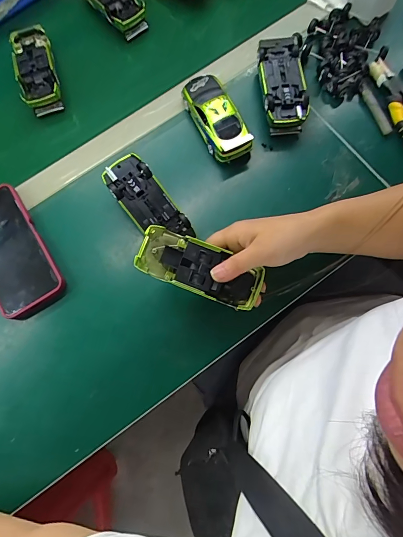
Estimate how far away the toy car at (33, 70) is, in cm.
49.0
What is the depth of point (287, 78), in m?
0.432
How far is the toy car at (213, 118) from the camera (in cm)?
44.5
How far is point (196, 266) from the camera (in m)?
0.344
